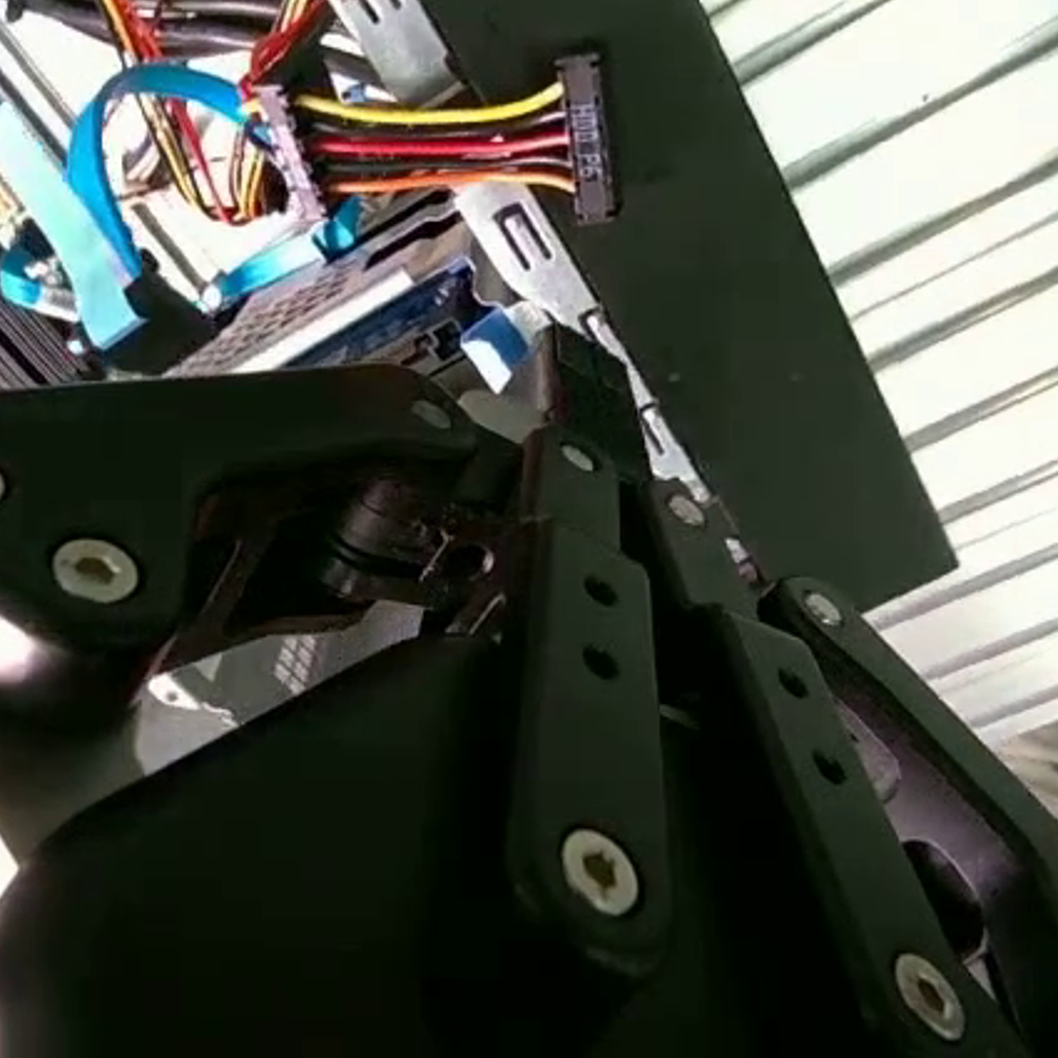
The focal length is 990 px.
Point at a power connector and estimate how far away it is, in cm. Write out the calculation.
Pixel: (578, 123)
Edges: (579, 52), (598, 220)
Span in the image = √((598 - 579)² + (220 - 52)²) = 169 px
Physical span ≈ 2.4 cm
Distance from the camera = focal length · physical span / span in the image = 990 · 2.4 / 169 = 14.1 cm
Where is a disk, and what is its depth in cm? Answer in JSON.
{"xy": [357, 319], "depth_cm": 20.2}
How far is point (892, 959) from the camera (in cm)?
6.7
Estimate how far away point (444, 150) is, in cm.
15.6
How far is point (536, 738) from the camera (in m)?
0.072
